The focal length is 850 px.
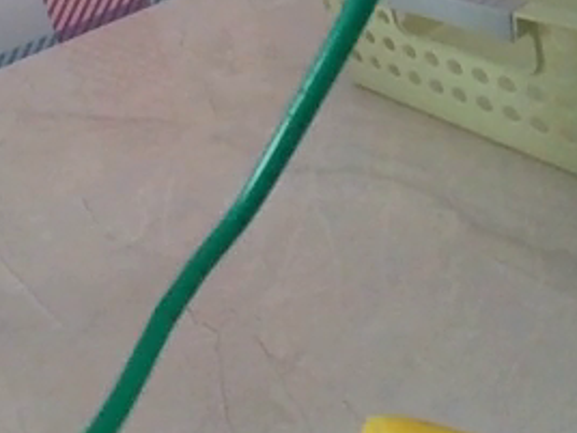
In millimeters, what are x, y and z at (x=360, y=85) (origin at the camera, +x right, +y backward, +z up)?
(39, -480, 73)

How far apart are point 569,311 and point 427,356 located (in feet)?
0.173

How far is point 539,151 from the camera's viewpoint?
1.296 ft

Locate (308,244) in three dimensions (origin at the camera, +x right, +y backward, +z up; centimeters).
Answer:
(0.8, -38.4, -1.2)

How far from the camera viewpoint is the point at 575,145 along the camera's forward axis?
0.373 m

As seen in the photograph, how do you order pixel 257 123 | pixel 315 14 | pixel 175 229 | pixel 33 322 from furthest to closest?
pixel 315 14 > pixel 257 123 > pixel 175 229 > pixel 33 322

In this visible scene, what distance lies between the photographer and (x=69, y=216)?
0.438 m

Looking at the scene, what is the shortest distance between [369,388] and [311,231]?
0.094 meters

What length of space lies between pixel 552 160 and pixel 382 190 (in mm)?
72

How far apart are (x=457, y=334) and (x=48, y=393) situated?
16.0 centimetres

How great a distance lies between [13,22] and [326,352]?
0.462m

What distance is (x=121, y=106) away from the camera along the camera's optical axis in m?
0.526

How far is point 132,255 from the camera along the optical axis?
40.2cm

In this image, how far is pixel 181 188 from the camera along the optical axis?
1.436 feet

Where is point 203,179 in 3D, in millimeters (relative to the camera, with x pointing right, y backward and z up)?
(-45, -442, 19)

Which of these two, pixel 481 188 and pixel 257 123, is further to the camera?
pixel 257 123

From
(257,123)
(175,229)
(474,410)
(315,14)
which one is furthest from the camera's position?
(315,14)

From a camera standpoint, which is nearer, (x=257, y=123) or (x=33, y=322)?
(x=33, y=322)

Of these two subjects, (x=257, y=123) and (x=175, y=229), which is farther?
(x=257, y=123)

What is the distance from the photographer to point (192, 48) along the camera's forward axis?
0.572 m

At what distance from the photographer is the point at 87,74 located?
1.894 ft

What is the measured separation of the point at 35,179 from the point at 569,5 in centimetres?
31.7

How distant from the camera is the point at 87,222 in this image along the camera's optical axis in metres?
0.431
